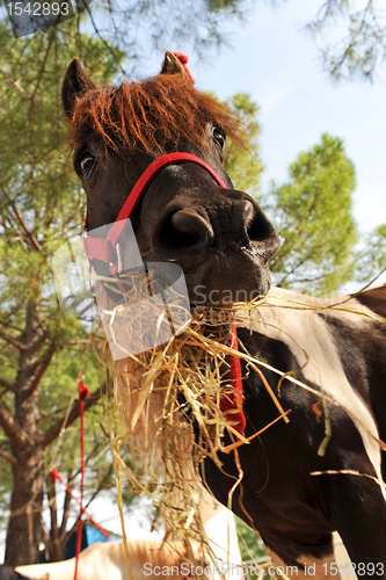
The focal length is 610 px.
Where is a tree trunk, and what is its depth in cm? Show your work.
Pixel: (26, 454)
Opposite edges: (23, 563), (30, 307)
Apparent span = sqrt((30 - 23)**2 + (563 - 307)**2) = 256 px
Actual span ~ 190.0 cm
Depth = focal length * actual span / apparent span = 610 * 190.0 / 256 = 452.7 cm
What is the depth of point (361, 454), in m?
1.403
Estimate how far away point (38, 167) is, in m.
4.463
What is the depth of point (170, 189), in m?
1.408
